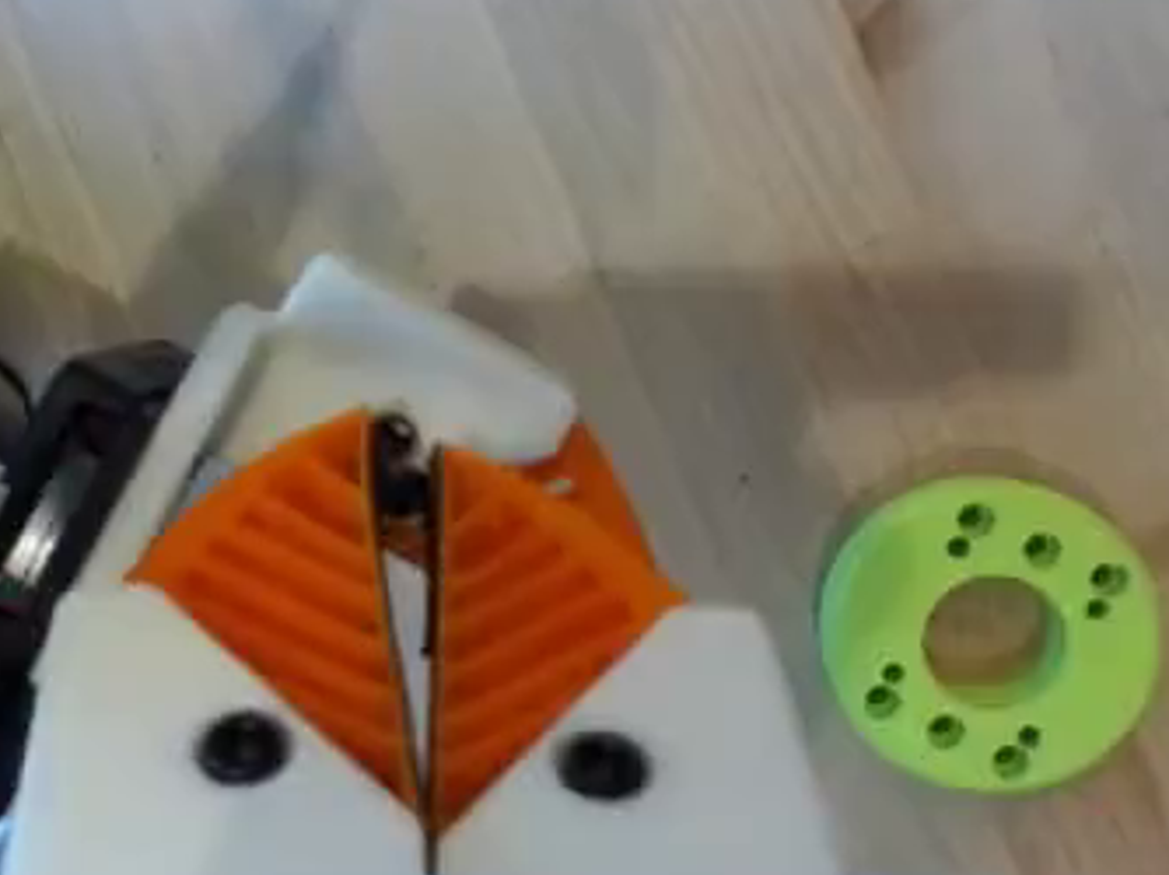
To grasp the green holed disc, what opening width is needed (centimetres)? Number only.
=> 8.8
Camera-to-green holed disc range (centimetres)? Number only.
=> 37.0
